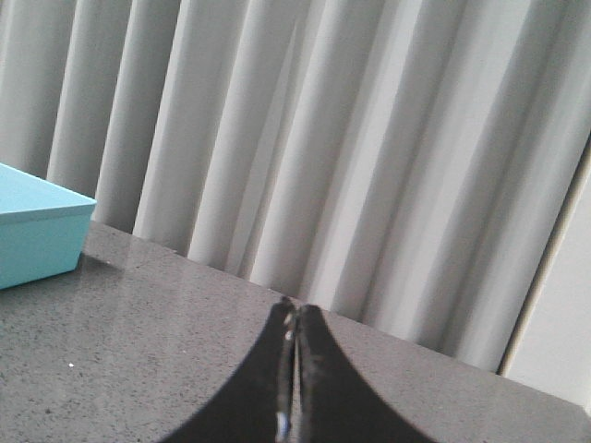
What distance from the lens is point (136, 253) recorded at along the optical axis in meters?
0.76

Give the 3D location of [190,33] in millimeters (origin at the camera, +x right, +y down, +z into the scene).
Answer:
(-179, -295, 752)

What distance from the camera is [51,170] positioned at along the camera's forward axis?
881 mm

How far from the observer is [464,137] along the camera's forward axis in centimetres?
65.7

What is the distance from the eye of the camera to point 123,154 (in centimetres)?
84.0

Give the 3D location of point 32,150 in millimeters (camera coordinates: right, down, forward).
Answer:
(-535, -122, 916)

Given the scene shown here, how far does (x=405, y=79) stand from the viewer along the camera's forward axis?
0.66m

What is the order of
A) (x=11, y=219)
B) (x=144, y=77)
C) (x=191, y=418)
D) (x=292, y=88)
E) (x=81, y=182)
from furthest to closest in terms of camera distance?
(x=81, y=182), (x=144, y=77), (x=292, y=88), (x=11, y=219), (x=191, y=418)

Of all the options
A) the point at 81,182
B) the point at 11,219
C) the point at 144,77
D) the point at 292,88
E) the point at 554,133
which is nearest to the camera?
the point at 11,219

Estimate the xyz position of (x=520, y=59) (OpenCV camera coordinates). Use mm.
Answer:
(304, -209, 626)

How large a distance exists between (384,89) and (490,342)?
1.344ft

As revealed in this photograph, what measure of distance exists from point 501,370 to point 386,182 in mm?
335

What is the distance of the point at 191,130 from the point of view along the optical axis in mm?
791

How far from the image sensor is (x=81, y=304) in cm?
55.6

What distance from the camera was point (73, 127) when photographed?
2.843ft

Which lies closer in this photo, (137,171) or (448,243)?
(448,243)

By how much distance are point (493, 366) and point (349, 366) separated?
700 millimetres

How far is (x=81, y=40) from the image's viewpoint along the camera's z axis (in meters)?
0.83

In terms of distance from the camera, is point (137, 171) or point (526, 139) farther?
point (137, 171)

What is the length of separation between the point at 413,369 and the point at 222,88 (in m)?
0.54

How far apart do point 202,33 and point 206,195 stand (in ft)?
0.88

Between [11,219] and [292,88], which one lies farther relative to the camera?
[292,88]

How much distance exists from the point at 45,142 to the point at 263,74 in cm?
49.4
